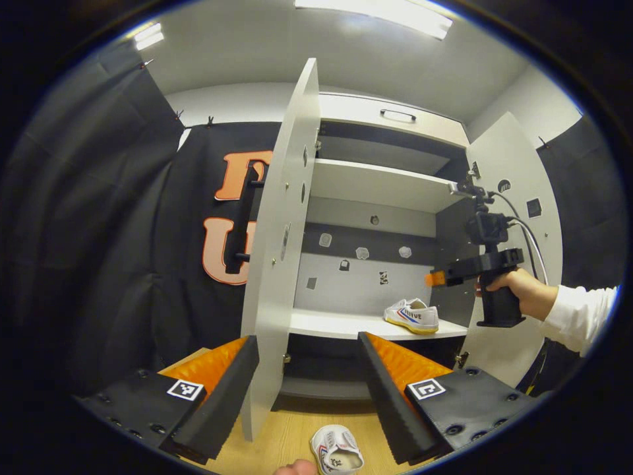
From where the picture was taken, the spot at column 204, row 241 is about 84 centimetres away.
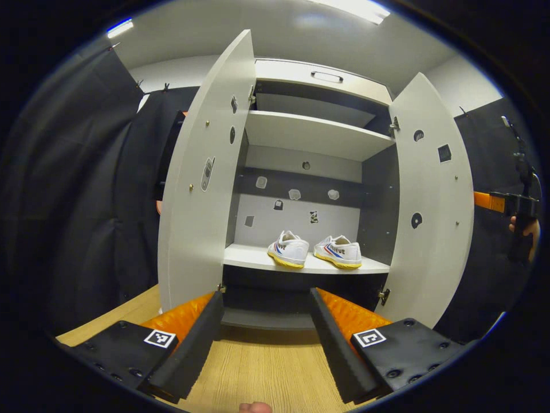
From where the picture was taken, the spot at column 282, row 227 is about 68 centimetres away.
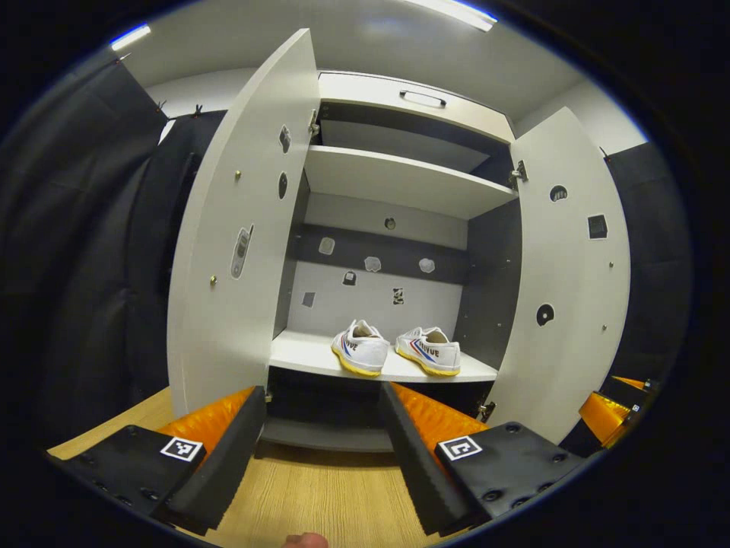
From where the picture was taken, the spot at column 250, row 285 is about 23 centimetres away.
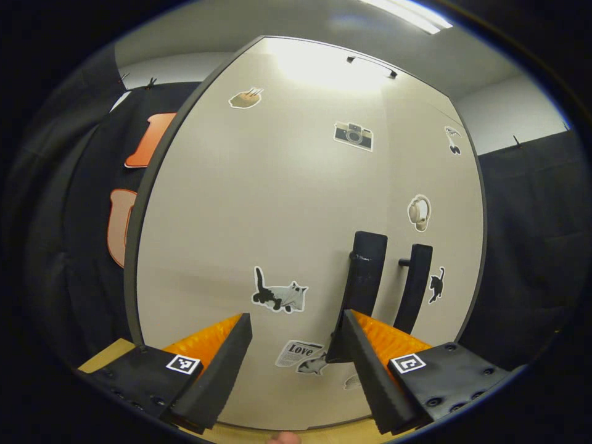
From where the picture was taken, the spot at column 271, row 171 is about 19 centimetres away.
